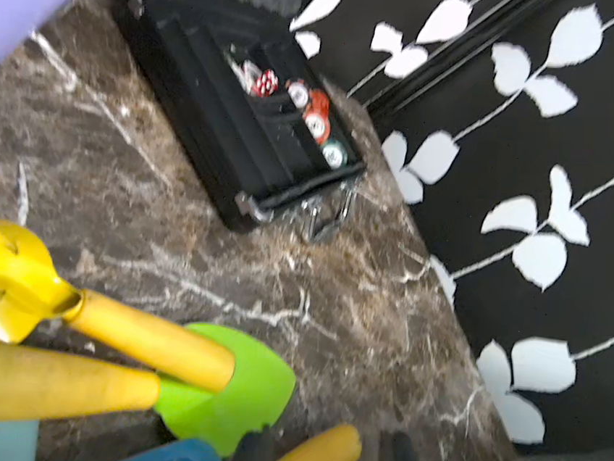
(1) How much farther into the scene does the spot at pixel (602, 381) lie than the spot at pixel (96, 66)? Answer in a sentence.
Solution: The spot at pixel (602, 381) is farther by 35.1 cm.
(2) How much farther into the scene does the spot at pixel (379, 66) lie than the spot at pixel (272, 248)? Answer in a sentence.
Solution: The spot at pixel (379, 66) is farther by 42.5 cm.
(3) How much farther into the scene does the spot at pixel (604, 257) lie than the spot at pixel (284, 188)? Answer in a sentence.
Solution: The spot at pixel (604, 257) is farther by 26.6 cm.
